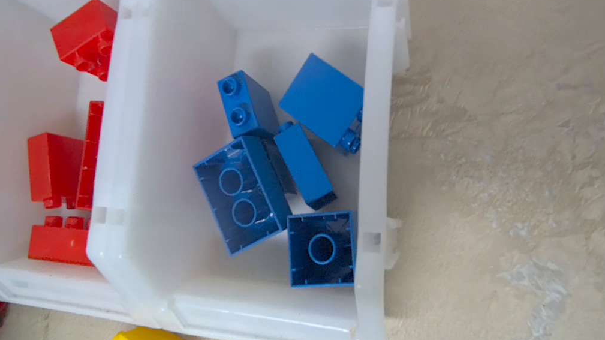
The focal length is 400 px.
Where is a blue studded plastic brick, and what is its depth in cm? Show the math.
Pixel: (324, 95)
Edge pixels: (313, 133), (349, 79)
Size in pixels = sqrt((349 - 313)**2 + (133 - 79)**2) = 65 px
True size ~ 3.2 cm
Distance from the camera = focal length * true size / size in pixels = 400 * 3.2 / 65 = 19.7 cm
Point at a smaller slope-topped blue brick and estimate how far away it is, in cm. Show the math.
Pixel: (248, 105)
Edge pixels: (239, 71), (256, 134)
Size in pixels = sqrt((256 - 239)**2 + (134 - 71)**2) = 65 px
True size ~ 3.4 cm
Distance from the camera = focal length * true size / size in pixels = 400 * 3.4 / 65 = 20.9 cm
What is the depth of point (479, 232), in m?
0.214
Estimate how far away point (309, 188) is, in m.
0.203
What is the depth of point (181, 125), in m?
0.211
